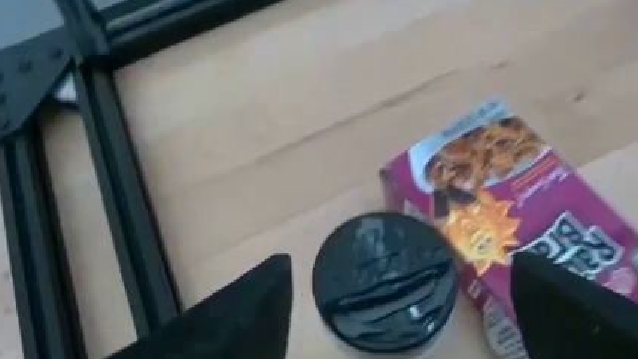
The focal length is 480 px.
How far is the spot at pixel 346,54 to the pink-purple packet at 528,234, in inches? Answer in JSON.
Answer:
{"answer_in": 7.0}
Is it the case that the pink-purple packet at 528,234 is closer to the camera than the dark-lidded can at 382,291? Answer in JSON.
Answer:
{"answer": false}
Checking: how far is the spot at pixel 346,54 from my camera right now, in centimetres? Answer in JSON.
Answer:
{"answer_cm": 32.7}
